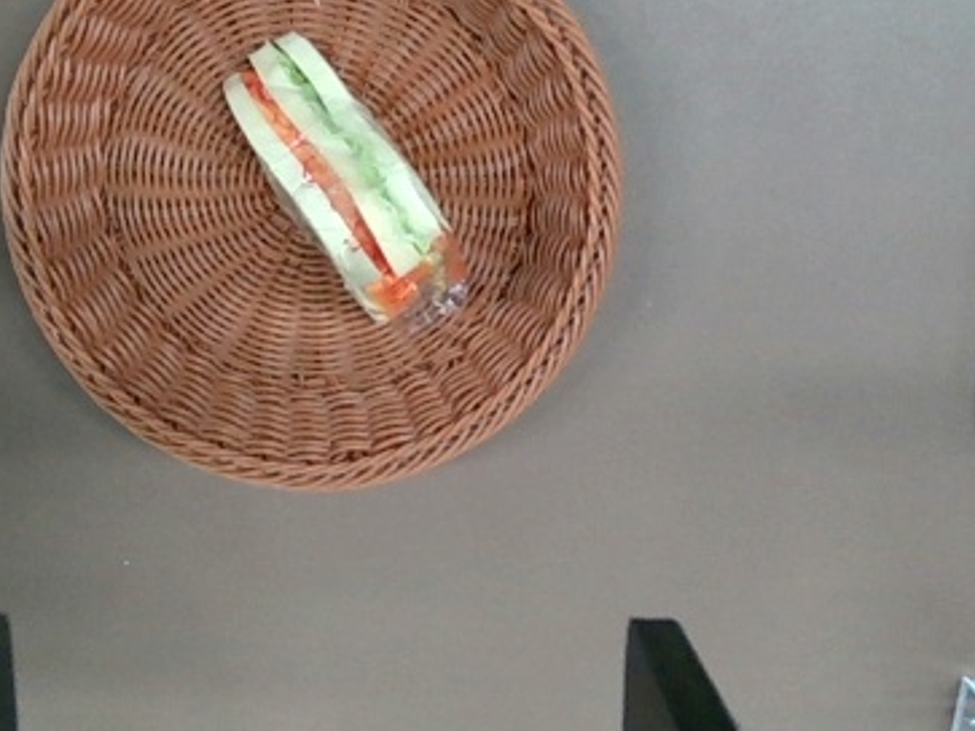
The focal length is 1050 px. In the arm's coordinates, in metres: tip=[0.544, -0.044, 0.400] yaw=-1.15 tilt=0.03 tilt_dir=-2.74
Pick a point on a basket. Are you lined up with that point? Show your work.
Basket: pixel (173, 286)
Where the gripper would land: (371, 295)
Gap right in the image: about -0.108 m
Gap up in the image: about -0.018 m
Image right, in the arm's axes = (cos(yaw), sin(yaw)) = (cos(-1.15), sin(-1.15)) = (0.408, -0.913)
Image up, in the arm's axes = (-sin(yaw), cos(yaw)) = (0.913, 0.408)
Move = gap right * image right + gap up * image up = -0.108 * (0.408, -0.913) + (-0.018) * (0.913, 0.408) = (-0.060, 0.091) m
New position = tip + move = (0.544, -0.044) + (-0.060, 0.091) = (0.484, 0.047) m
Length of the move = sqrt((-0.060)^2 + 0.091^2) = 0.109 m
Lined up (within 0.02 m)? 0.109 >= 0.02, so no
